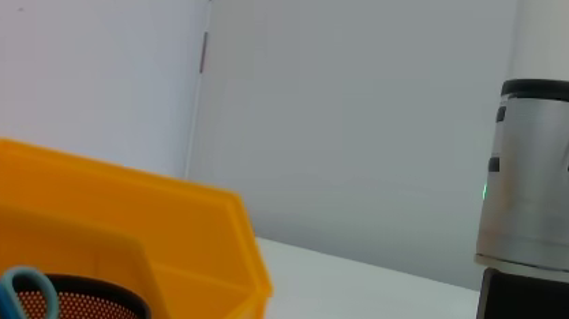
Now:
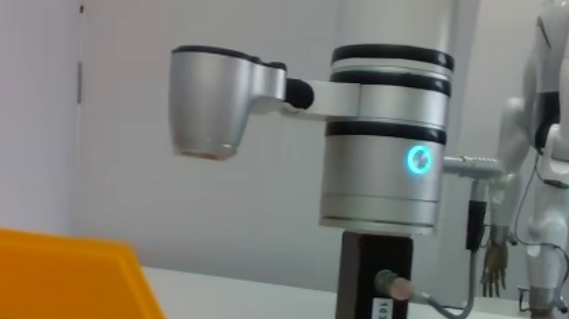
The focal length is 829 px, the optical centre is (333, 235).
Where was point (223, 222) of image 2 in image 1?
[324, 200]
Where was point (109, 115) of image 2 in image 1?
[228, 87]
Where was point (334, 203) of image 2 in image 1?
moved
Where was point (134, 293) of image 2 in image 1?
[240, 240]
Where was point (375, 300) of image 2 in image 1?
moved
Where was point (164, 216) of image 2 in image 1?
[268, 189]
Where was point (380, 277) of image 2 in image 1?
moved
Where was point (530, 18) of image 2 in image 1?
out of view
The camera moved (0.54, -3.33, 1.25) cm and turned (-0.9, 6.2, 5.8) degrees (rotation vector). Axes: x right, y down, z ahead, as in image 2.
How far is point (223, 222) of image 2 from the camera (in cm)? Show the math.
Same point in image 1: (324, 200)
Lens distortion: small
With the camera's turn undone = (324, 200) rotated by (0.9, -6.2, -5.8) degrees = (230, 192)
Shift in y = 192 - 222 = -30 px
Pixels from centre = 192 - 235 = -43 px
Depth = (focal length × move down - pixels from centre × move ahead) / shift = (829 × (-3.33) - (-43) × 1.25) / (-30) = (-2760.57 - (-53.75)) / (-30) = -2706.82 / (-30) = 90.2 cm
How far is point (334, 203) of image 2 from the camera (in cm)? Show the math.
Same point in image 1: it moved, so can't triangulate
Estimated depth ≈ 33.0 cm
